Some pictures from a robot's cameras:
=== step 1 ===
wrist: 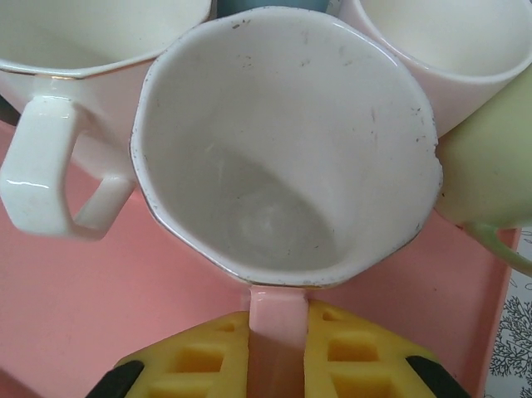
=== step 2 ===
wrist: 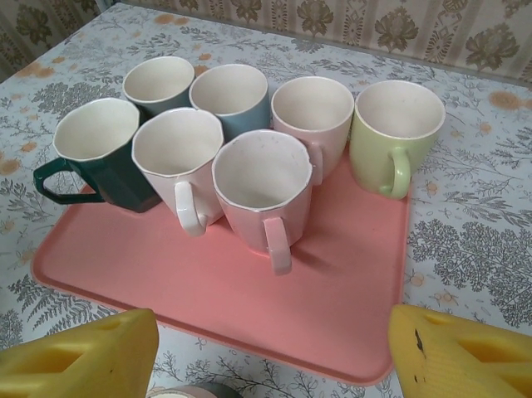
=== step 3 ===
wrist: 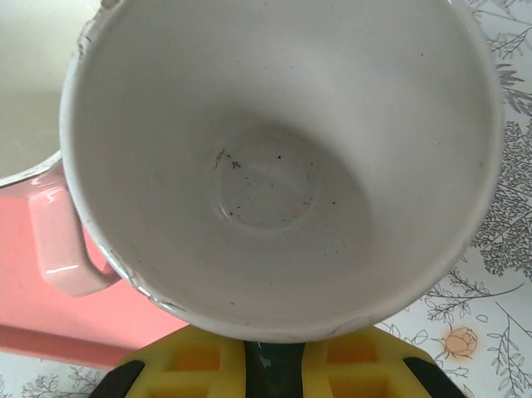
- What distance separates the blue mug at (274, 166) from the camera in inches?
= 4.8
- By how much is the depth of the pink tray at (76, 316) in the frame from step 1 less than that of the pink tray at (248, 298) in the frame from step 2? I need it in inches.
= 6.2
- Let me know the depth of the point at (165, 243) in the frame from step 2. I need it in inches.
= 14.0
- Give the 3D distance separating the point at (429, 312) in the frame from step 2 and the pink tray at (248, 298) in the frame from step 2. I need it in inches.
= 9.8
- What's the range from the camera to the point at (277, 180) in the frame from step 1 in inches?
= 5.6
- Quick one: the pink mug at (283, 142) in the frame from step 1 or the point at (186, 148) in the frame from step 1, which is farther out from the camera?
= pink mug at (283, 142) in the frame from step 1
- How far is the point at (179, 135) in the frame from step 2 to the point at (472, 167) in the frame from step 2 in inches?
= 13.4
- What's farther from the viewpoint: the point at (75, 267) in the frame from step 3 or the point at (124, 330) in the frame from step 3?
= point at (124, 330) in the frame from step 3
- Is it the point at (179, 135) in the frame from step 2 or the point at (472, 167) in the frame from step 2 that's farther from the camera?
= point at (472, 167) in the frame from step 2
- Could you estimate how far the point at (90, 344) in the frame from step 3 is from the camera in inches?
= 7.5
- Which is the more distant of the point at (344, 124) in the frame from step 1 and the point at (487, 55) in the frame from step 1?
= point at (487, 55) in the frame from step 1
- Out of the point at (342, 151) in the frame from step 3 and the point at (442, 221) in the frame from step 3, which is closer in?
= point at (442, 221) in the frame from step 3
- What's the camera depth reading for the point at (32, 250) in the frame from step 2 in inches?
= 14.4
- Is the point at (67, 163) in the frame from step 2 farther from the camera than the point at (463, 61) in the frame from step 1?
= Yes.
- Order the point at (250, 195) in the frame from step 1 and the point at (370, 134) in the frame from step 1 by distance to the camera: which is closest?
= point at (370, 134) in the frame from step 1
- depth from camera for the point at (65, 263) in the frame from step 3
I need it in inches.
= 4.0
